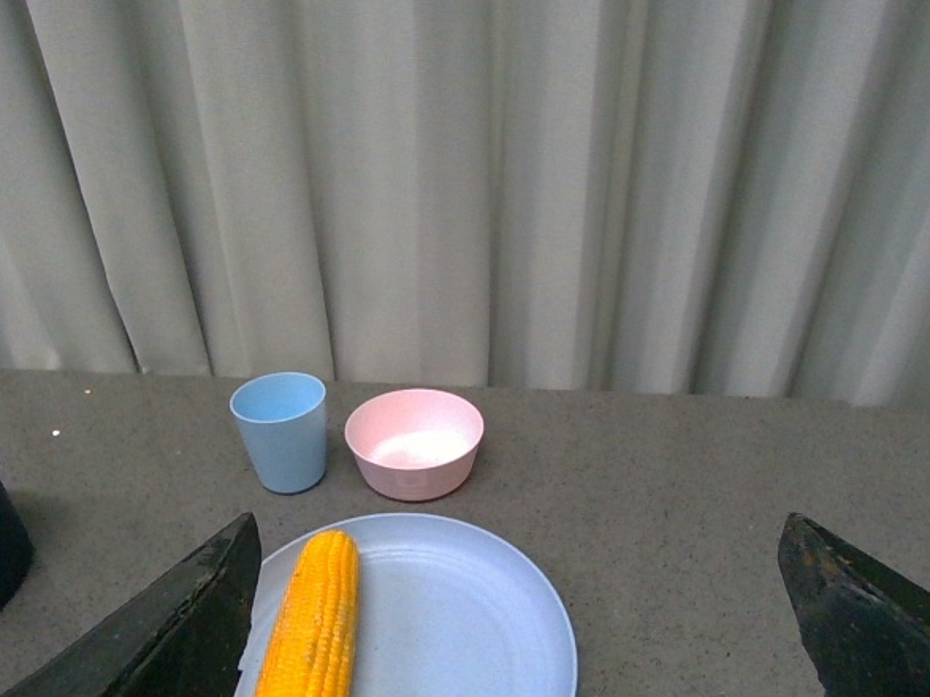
> the move, not forward, that aims the claw at the plate located at 455,650? Answer in centimeters. No need to be exact. Return JSON. Count left and up as positive.
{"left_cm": 1, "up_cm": -27}
> How far ahead, along the approach direction, is the plate located at 455,650 from the gripper fingers? Answer in centimeters. No need to be exact. Return JSON.
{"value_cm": 18}
